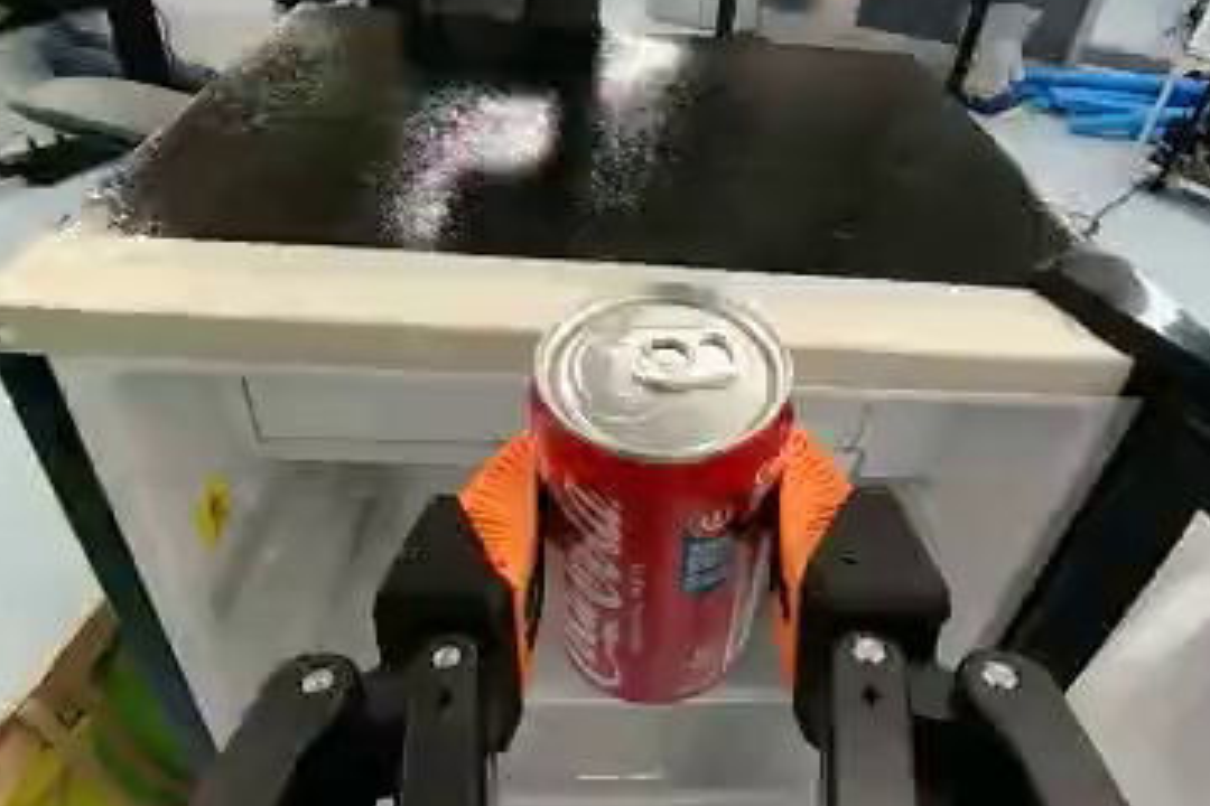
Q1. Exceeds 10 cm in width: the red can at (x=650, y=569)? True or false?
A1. false

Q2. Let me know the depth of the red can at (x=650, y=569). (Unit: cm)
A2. 17.3 cm

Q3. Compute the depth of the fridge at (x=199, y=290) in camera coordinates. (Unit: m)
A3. 0.292 m

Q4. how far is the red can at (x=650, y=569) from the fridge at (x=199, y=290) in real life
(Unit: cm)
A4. 21.3 cm

